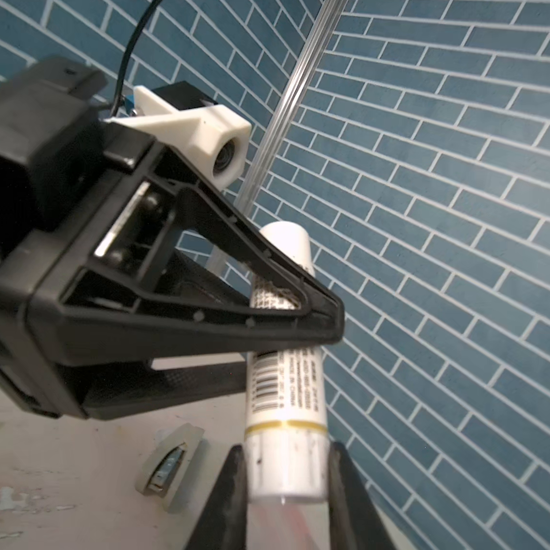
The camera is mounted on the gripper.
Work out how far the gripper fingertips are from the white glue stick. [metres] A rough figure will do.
0.01
